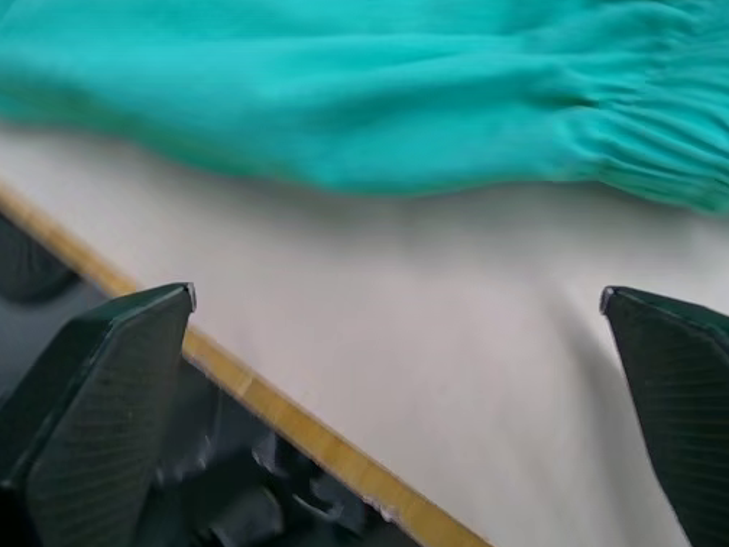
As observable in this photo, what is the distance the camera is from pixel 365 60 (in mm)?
123

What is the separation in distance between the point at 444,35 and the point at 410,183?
3.9 cm

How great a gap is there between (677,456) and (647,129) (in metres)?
0.054

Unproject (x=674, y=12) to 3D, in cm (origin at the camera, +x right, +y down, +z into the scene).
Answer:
(5.8, -4.8, 10.2)

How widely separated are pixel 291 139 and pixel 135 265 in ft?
0.270

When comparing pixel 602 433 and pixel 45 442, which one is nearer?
pixel 45 442

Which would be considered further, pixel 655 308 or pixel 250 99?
pixel 250 99

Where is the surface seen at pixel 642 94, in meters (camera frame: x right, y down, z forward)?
(0.050, -0.032, 0.100)

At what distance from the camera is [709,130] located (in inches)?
3.67

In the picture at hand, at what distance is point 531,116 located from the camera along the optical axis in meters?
0.106

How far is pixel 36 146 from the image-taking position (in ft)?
0.721

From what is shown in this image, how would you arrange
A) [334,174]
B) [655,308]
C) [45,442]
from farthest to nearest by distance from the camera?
[334,174], [655,308], [45,442]

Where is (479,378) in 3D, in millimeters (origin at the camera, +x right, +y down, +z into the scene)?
(25, 23, 126)

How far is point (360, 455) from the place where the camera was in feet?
0.383

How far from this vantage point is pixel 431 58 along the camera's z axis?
0.387ft

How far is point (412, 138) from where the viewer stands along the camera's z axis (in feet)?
0.383

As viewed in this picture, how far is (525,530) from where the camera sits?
0.107 m

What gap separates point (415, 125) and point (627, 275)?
0.053 metres

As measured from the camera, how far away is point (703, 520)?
0.074m

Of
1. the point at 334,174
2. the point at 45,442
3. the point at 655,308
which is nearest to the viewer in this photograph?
the point at 45,442

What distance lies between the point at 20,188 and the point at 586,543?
22.1cm

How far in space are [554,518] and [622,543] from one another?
0.017 m

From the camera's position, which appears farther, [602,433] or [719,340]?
[602,433]
